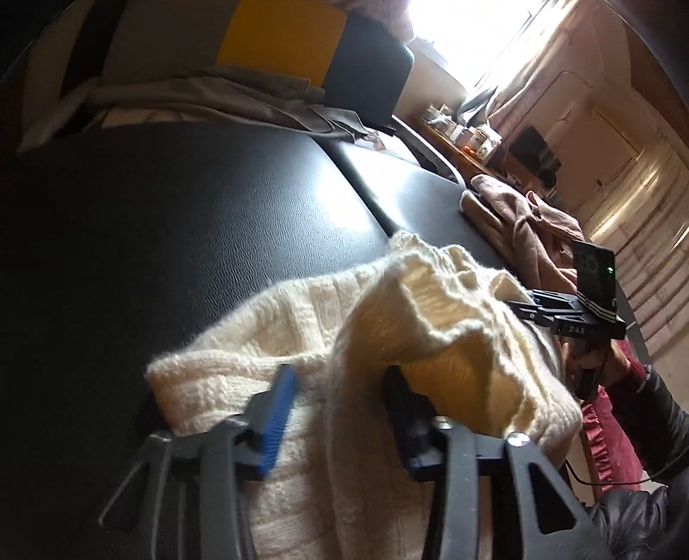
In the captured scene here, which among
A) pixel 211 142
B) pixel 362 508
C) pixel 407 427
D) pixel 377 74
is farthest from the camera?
pixel 377 74

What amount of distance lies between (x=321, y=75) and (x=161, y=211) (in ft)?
2.74

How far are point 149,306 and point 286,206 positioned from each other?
0.16 m

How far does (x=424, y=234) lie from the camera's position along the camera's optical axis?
34.5 centimetres

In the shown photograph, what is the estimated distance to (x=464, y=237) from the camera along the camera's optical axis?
1.370 feet

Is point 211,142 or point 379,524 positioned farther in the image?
point 211,142

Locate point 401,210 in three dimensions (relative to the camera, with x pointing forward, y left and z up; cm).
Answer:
(35.4, -8.9, 12.6)

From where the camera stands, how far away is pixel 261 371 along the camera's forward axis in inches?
4.83

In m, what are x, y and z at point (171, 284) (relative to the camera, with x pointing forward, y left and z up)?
(0.154, 0.114, 0.010)

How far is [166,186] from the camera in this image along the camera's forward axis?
19.6 centimetres

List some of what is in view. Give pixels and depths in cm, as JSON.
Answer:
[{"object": "sweater", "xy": [301, 310], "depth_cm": 16.1}, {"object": "brown garment", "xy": [529, 232], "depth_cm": 40.8}]

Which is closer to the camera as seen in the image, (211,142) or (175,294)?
(175,294)

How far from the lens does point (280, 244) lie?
216mm

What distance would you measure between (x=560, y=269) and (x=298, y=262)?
492mm

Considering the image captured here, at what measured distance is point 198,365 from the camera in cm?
10.7

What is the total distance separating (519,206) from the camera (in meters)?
0.44

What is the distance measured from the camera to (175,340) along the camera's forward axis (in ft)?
0.45

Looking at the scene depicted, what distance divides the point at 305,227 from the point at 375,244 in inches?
3.06
